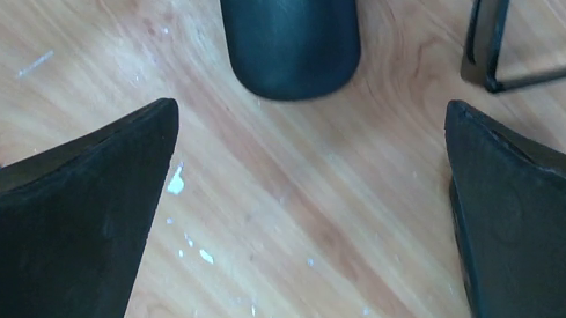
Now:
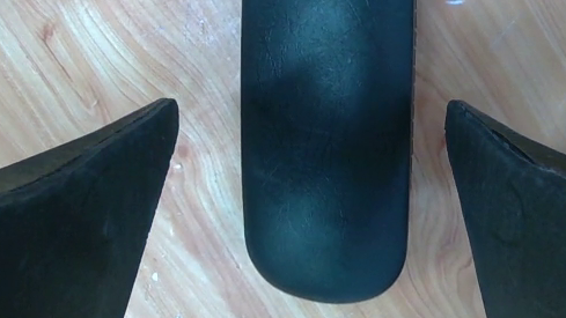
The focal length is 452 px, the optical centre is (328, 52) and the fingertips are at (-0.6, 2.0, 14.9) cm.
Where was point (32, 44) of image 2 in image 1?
out of view
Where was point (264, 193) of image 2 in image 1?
[242, 13]
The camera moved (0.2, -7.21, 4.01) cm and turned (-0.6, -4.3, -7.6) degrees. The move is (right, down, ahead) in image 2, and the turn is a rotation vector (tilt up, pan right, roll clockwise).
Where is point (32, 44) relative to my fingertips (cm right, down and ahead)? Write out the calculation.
Match in image 1: out of view, so can't triangulate
Depth: about 19.5 cm
Right of the camera = (x - centre x) * depth / focal length = (32 - 328) * 19.5 / 452 = -12.8 cm
Down from the camera = (y - centre y) * depth / focal length = (44 - 52) * 19.5 / 452 = -0.3 cm
Offset = (right, down, depth) - fingertips = (-12.8, -0.3, 19.5) - (-0.6, 2.0, 14.9) = (-12.2, -2.3, 4.6) cm
If I closed now, would that point be between the fingertips? no
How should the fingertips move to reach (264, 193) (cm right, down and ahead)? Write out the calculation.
Match in image 1: (242, 13)
Lens distortion: small
With the camera's turn undone = (242, 13) rotated by (0.6, 4.3, 7.6) degrees = (283, 0)
Disparity in y = 0 - 193 = -193 px
Pixels from centre = 0 - 52 = -52 px
Depth = (focal length * move down - pixels from centre * move ahead) / disparity = (452 * (-7.21) - (-52) * 4.01) / (-193) = (-3258.92 - (-208.52)) / (-193) = -3050.4 / (-193) = 15.8 cm
Right of the camera = (x - centre x) * depth / focal length = (264 - 328) * 15.8 / 452 = -2.2 cm
Down from the camera = (y - centre y) * depth / focal length = (193 - 52) * 15.8 / 452 = 4.9 cm
Offset = (right, down, depth) - fingertips = (-2.2, 4.9, 15.8) - (-0.6, 2.0, 14.9) = (-1.6, 2.9, 0.9) cm
If I closed now, would that point be between the fingertips? no
